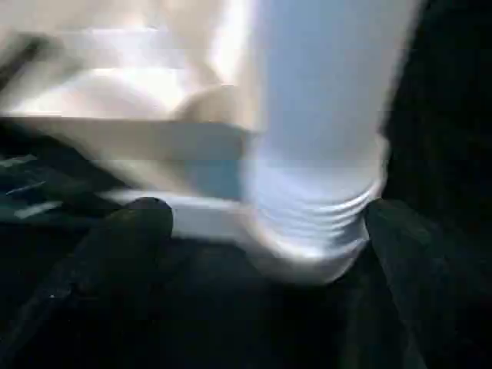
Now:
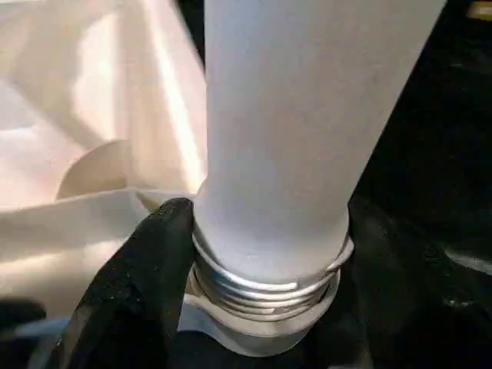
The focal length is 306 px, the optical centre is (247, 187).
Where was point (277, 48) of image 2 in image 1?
out of view
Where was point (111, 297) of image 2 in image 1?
on the gripper
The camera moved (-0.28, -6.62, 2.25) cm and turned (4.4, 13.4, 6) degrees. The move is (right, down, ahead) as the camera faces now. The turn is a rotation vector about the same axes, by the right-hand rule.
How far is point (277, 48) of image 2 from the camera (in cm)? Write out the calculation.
Match in image 1: out of view, so can't triangulate
Depth ≈ 5.0 cm
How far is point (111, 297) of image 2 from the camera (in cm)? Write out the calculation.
Match in image 1: it moves with the camera, so can't triangulate
Depth ≈ 5.9 cm
